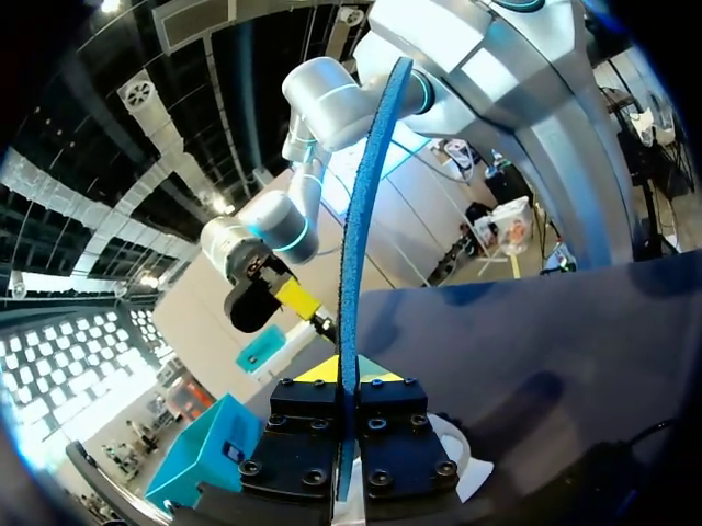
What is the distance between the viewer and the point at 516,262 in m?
1.542

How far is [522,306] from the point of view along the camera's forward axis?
28.7 centimetres

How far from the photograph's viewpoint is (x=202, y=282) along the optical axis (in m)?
1.994

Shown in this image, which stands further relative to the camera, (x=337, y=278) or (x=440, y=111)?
(x=337, y=278)

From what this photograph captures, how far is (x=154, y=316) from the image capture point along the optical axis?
1.874m

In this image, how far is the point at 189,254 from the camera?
18.749 ft

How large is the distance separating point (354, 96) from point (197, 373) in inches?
110.87

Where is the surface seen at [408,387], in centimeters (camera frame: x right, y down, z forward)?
(2.3, 4.6, 7.9)

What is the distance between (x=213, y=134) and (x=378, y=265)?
4686 millimetres

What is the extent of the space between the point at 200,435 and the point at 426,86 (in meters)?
1.191

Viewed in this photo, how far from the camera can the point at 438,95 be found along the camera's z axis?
39.6 cm

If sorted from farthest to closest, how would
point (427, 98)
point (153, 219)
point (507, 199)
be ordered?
point (153, 219), point (507, 199), point (427, 98)

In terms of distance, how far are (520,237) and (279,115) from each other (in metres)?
5.644

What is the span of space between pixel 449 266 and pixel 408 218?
704mm

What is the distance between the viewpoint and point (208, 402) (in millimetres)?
3031

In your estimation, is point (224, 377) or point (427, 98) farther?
point (224, 377)

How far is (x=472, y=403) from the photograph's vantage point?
0.738ft

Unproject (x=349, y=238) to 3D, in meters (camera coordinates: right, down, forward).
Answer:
(0.000, -0.010, 0.079)

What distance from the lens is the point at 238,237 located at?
1.159 ft

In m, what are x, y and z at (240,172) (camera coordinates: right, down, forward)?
(-2.956, -2.618, 5.453)

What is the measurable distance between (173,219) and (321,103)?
21.978 ft

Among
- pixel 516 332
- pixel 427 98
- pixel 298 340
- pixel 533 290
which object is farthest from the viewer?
pixel 298 340

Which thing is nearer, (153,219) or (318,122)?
(318,122)
